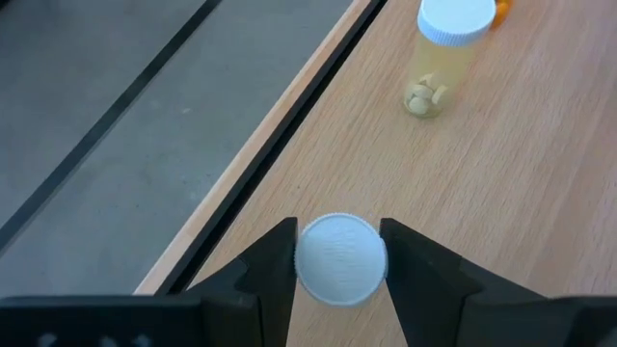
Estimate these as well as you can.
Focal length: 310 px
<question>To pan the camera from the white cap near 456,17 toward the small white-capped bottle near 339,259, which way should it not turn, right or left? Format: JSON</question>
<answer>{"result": "right"}</answer>
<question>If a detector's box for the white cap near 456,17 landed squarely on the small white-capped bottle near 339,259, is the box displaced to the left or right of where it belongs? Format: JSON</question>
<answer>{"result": "left"}</answer>
